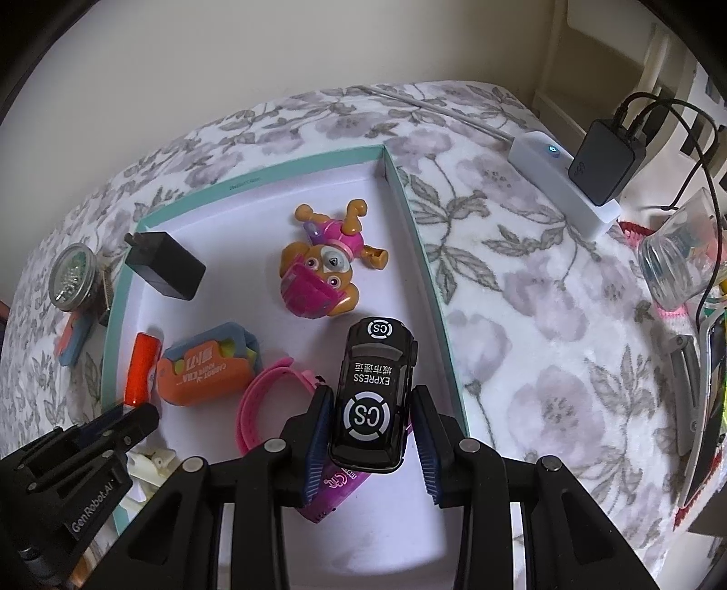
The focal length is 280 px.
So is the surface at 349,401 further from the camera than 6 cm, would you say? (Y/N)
Y.
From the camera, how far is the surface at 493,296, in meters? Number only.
0.165
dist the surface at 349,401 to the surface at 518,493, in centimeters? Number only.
6.9
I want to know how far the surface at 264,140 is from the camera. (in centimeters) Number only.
24.8
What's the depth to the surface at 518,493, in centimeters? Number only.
6.1
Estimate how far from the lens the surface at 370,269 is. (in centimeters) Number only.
17.4
